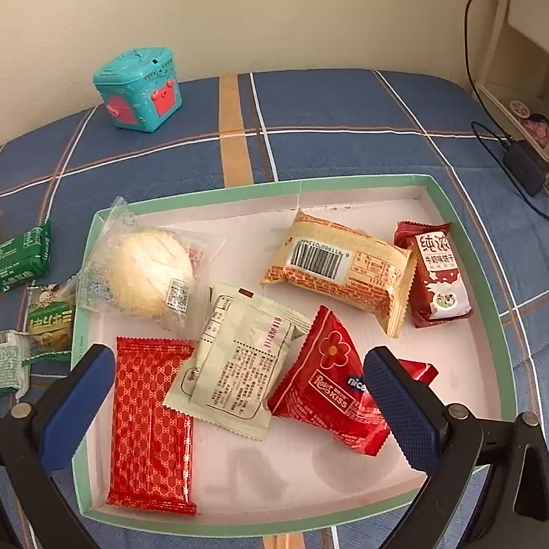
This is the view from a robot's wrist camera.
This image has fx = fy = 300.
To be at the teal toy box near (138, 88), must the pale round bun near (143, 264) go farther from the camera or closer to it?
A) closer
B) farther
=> B)
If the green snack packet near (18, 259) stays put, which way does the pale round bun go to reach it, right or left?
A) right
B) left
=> B)
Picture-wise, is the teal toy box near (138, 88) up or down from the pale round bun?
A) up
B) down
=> A)
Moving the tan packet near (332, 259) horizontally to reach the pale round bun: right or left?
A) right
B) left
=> B)
